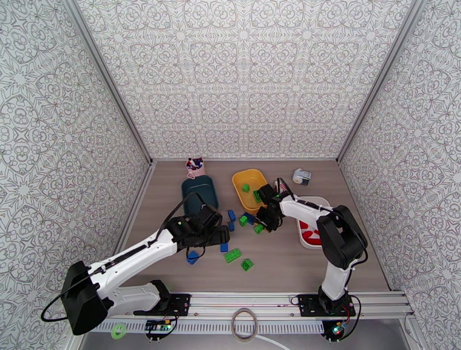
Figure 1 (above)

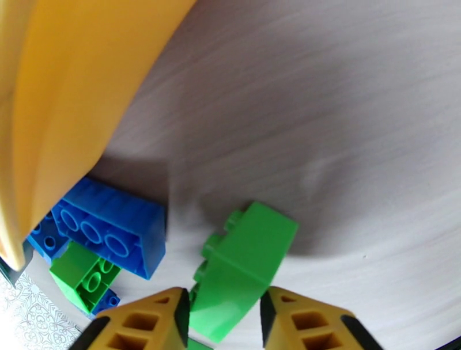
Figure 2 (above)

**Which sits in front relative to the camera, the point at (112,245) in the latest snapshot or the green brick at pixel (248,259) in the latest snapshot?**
green brick at pixel (248,259) in the latest snapshot

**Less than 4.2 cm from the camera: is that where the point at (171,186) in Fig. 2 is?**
No.

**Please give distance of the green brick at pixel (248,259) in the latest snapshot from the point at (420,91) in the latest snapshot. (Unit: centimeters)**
7.8

